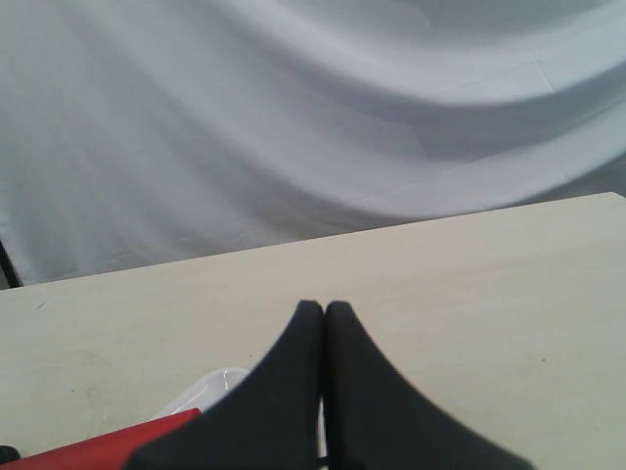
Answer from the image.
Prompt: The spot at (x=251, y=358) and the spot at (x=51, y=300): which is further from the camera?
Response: The spot at (x=51, y=300).

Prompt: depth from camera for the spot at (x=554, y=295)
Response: ~49.5 cm.

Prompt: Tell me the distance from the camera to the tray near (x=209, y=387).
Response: ~43.6 cm.

